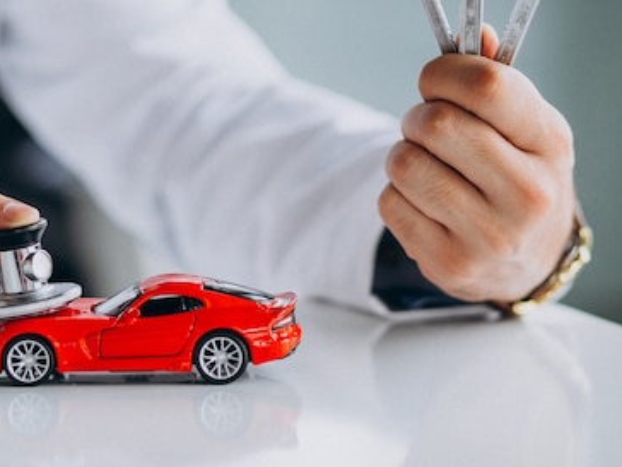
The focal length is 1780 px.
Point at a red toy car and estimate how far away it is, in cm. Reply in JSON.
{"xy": [144, 332], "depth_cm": 70.2}
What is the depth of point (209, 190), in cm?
103.6
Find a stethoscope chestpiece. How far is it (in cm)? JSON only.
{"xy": [11, 274], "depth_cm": 70.5}
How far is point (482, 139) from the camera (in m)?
0.752
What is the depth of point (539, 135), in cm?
76.6
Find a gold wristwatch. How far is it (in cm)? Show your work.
Position in the image: (557, 276)
Edge pixels: (518, 315), (590, 228)
Size in the image = sqrt((590 - 518)**2 + (315 - 228)**2) = 113 px
Actual size ~ 5.3 cm
Distance = focal length * actual size / size in the image = 1780 * 5.3 / 113 = 83.5 cm
